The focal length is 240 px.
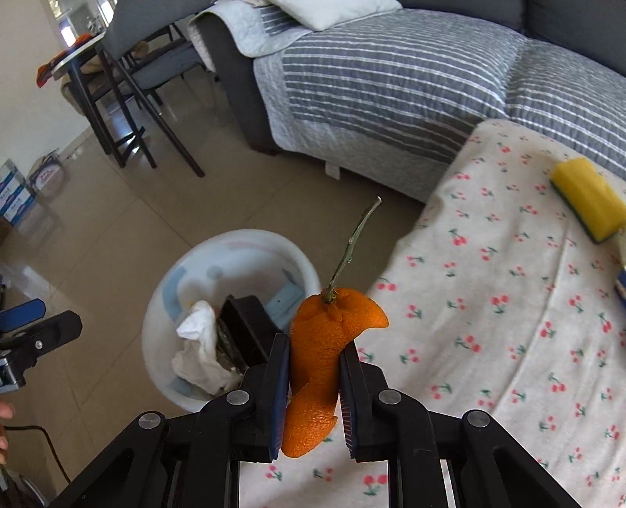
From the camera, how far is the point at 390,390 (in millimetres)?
80

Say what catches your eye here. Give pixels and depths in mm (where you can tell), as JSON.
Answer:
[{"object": "white trash bin", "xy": [157, 309], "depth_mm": 264}, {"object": "crumpled white tissue", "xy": [196, 344], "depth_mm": 247}, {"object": "cherry-print cloth", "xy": [509, 313], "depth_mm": 167}, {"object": "orange peel", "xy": [325, 336], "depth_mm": 107}, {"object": "yellow sponge", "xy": [587, 197]}]

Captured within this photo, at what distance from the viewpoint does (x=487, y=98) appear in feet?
0.972

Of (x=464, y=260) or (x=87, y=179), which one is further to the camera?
(x=87, y=179)

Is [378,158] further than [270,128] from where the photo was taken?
No

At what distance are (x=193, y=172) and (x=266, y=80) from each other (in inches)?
20.18

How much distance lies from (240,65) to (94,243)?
82.0 centimetres

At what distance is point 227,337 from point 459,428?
24.6 centimetres

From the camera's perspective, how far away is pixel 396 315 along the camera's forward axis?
19.4 centimetres

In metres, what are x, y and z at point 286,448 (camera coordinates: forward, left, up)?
(0.102, 0.012, -0.078)

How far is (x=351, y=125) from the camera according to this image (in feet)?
1.658

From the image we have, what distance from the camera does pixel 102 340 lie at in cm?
60.6

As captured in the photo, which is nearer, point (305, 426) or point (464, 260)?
point (305, 426)

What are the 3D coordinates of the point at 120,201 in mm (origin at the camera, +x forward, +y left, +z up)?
(959, 799, 254)

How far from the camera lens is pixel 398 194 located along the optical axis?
65.8cm

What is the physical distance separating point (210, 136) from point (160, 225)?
1.618 feet

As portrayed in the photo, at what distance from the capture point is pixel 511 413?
13.1 cm

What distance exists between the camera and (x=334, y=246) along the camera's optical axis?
62.3 centimetres
